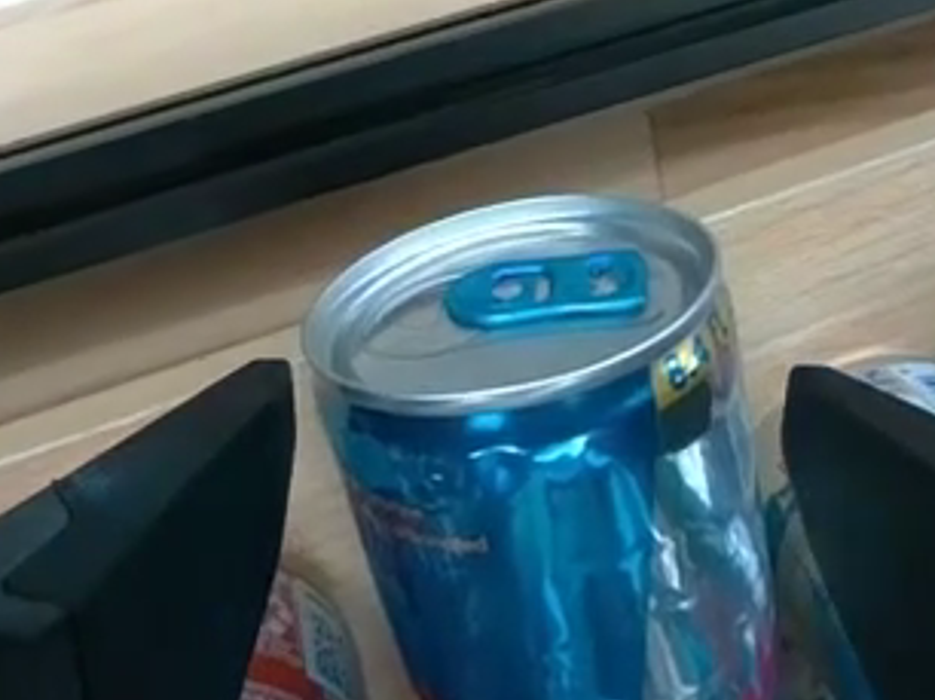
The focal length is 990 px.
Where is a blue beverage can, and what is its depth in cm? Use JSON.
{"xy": [533, 499], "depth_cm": 10.3}
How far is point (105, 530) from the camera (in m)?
0.067
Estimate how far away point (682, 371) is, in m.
0.106
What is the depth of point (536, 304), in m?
0.116
